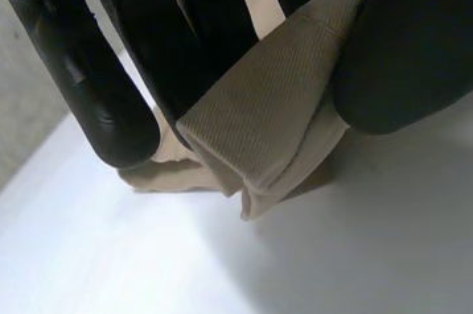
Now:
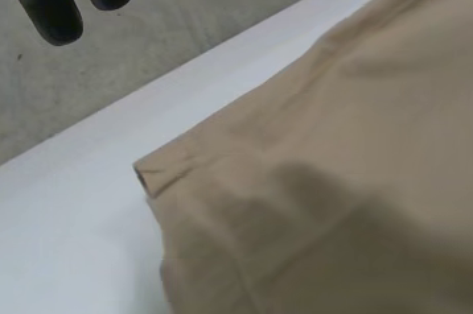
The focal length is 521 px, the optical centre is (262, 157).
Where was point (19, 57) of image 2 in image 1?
[15, 36]
